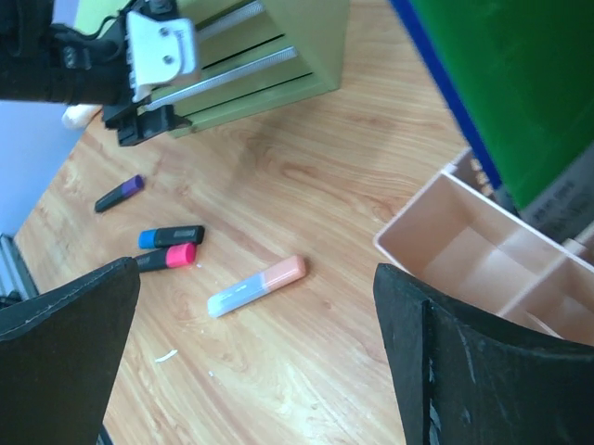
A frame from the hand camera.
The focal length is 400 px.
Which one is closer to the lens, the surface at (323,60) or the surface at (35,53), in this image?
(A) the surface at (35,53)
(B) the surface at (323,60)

A

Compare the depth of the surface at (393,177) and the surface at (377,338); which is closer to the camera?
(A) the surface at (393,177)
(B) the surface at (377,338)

B

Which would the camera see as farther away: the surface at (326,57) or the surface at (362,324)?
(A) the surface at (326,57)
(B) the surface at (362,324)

A

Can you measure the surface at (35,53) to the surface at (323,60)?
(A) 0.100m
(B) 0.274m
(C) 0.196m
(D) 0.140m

B

